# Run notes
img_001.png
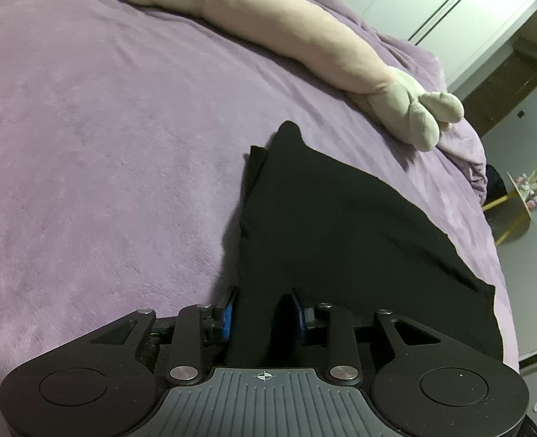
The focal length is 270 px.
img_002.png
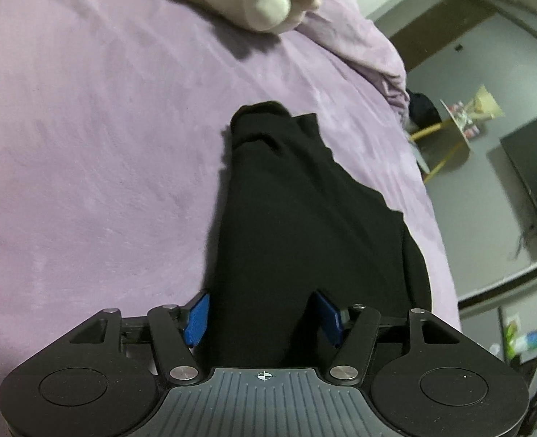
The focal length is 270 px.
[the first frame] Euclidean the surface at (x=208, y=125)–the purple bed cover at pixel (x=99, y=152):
10.4 cm
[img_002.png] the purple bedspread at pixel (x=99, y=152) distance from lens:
13.9 cm
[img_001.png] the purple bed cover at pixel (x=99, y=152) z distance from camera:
15.9 cm
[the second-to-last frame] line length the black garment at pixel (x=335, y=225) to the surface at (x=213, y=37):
34.6 cm
